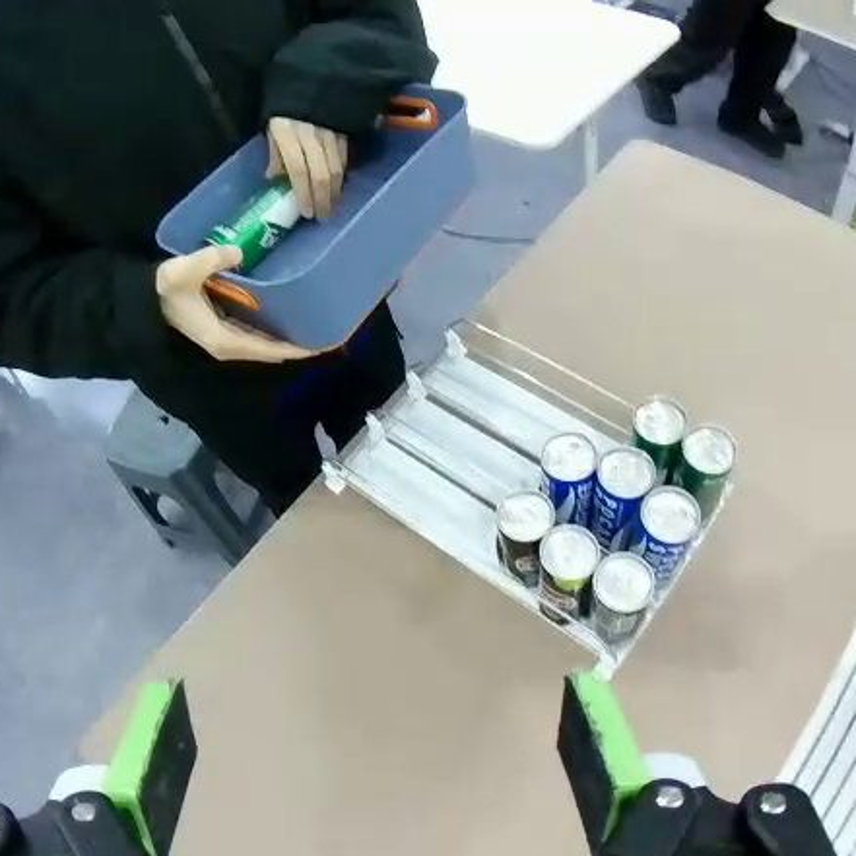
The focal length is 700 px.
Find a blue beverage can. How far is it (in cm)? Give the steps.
Location: (571, 457)
Edges: (542, 476), (594, 481)
Apparent size = sqrt((594 - 542)**2 + (481 - 476)**2) = 52 px
Physical size ~ 4.7 cm
Depth = focal length * physical size / apparent size = 700 * 4.7 / 52 = 63.3 cm
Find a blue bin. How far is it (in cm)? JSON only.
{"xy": [329, 272], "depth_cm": 52.3}
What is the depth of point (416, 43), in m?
0.635
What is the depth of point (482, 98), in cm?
113.8
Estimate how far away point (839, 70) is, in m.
2.393
